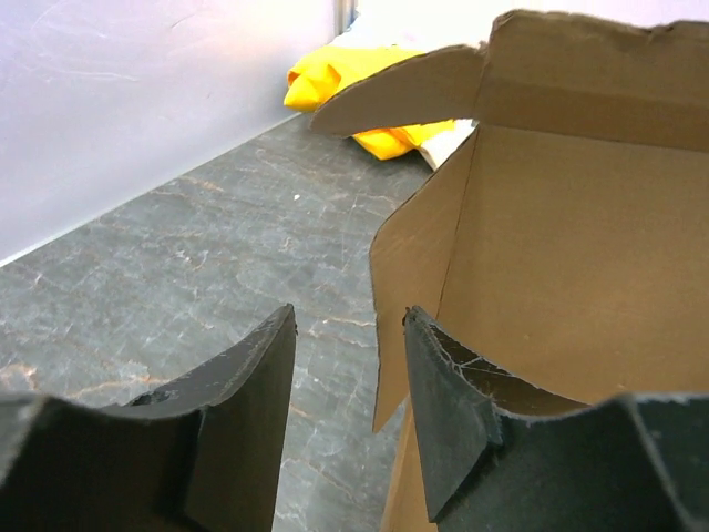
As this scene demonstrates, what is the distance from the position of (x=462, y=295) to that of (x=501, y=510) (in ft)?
0.492

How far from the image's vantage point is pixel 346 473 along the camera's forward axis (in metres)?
0.292

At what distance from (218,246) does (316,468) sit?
0.836 feet

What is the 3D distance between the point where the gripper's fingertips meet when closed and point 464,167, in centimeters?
7.0

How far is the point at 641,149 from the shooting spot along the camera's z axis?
6.00 inches

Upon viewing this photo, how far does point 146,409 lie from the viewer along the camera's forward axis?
6.4 centimetres

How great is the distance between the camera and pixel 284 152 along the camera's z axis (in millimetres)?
593

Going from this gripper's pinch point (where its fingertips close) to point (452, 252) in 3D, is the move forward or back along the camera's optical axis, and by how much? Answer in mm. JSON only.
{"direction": "forward", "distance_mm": 42}

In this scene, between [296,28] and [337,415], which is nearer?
[337,415]

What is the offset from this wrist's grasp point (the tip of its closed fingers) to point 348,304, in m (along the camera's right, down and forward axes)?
(-0.004, 0.017, 0.251)

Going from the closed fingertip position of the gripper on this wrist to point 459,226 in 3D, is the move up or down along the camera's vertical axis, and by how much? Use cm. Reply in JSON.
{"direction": "up", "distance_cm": 3.4}

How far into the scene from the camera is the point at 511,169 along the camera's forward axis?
0.538 feet

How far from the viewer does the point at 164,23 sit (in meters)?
0.518

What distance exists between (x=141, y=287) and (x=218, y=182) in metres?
0.182

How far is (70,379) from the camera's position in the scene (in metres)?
0.343

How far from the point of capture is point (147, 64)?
0.526 metres

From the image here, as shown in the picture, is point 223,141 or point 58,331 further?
point 223,141

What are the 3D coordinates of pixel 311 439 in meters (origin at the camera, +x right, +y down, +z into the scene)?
(-0.030, 0.123, 0.310)

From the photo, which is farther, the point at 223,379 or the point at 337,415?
the point at 337,415

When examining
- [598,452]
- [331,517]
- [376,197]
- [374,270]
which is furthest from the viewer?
[376,197]

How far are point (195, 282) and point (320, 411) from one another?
185mm

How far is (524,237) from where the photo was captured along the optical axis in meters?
0.184

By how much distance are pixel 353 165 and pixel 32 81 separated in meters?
0.361

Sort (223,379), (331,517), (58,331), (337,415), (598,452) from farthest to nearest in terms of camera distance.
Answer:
(58,331), (337,415), (331,517), (223,379), (598,452)

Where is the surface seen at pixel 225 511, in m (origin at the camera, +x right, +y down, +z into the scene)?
(-0.022, 0.043, 0.075)

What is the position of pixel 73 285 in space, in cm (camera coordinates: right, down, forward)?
(-27.2, 1.7, 41.6)

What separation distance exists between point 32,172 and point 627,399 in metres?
0.604
